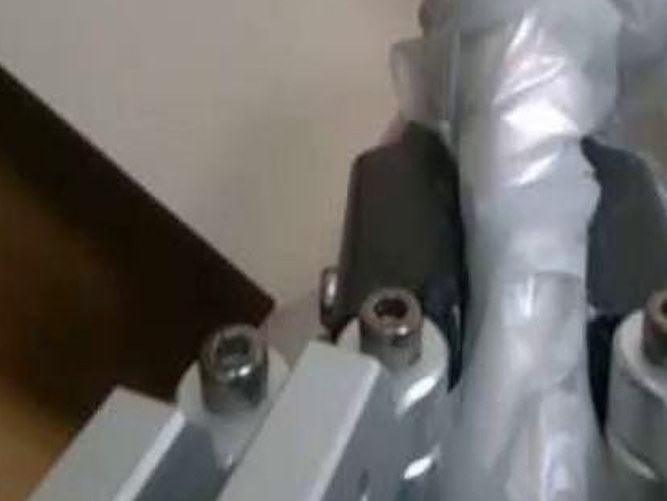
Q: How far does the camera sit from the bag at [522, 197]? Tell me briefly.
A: Roughly 0.109 meters from the viewpoint.
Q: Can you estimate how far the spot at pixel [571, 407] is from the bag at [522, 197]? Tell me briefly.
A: My estimate is 0.023 meters.
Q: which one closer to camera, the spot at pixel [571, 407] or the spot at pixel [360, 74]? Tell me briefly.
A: The closer one is the spot at pixel [571, 407].
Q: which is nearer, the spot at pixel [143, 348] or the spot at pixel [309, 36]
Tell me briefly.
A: The spot at pixel [309, 36] is nearer the lens.
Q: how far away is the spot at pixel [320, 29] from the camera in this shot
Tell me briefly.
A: Maybe 0.238 meters.
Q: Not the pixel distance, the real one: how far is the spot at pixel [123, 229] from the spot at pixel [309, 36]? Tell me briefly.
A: Somewhere around 0.356 meters.
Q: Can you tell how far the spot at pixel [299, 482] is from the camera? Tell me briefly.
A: Maybe 0.076 meters.
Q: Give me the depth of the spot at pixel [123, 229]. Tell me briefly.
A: Depth: 0.566 meters.
